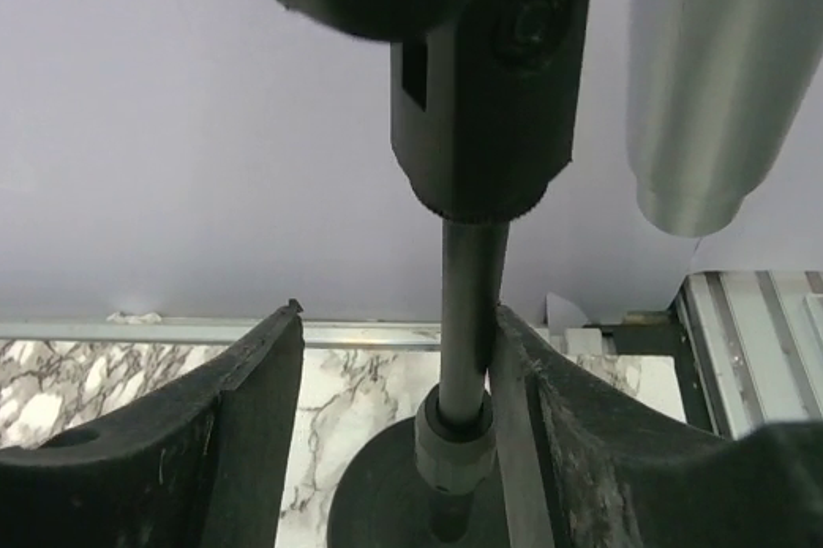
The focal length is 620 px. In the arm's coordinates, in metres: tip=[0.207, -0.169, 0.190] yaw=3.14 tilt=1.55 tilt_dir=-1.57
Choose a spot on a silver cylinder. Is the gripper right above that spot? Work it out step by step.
Silver cylinder: pixel (717, 33)
Where the gripper would land: (426, 512)
Gap right in the picture ≈ 0.056 m
Gap up in the picture ≈ 0.005 m
Picture right, in the arm's axes = (cos(yaw), sin(yaw)) = (cos(3.14), sin(3.14)) = (-1.000, 0.002)
Picture up, in the arm's axes = (-sin(yaw), cos(yaw)) = (-0.002, -1.000)
Move = gap right × picture right + gap up × picture up = 0.056 × (-1.000, 0.002) + 0.005 × (-0.002, -1.000) = (-0.056, -0.005) m
New position = tip + move = (0.207, -0.169) + (-0.056, -0.005) = (0.151, -0.174) m
Length of the move = √((-0.056)² + (-0.005)²) = 0.056 m
Lined up (within 0.02 m)? 0.056 ≥ 0.02, so no
